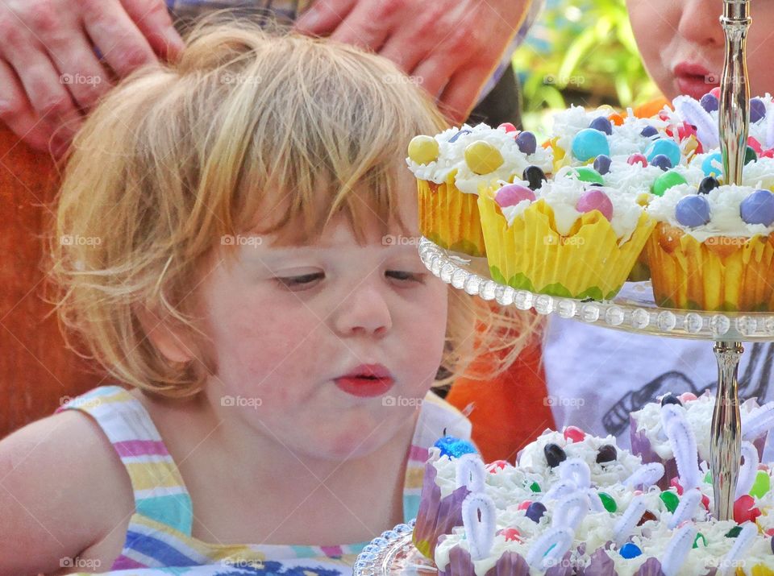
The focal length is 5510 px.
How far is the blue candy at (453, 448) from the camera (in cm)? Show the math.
Opposite edges: (434, 443), (477, 453)
True size ≈ 2.0 cm
Size in the image = √((477 - 434)² + (453 - 443)²) = 44 px
Depth = focal length × true size / size in the image = 5510 × 2.0 / 44 = 250.5 cm
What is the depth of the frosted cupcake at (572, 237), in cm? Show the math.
Opposite edges: (481, 224), (654, 224)
True size ≈ 7.4 cm
Size in the image = 654 - 481 = 173 px
Depth = focal length × true size / size in the image = 5510 × 7.4 / 173 = 235.7 cm
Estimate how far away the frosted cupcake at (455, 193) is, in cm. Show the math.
Opposite edges: (407, 164), (553, 164)
True size ≈ 6.4 cm
Size in the image = 553 - 407 = 146 px
Depth = focal length × true size / size in the image = 5510 × 6.4 / 146 = 241.5 cm
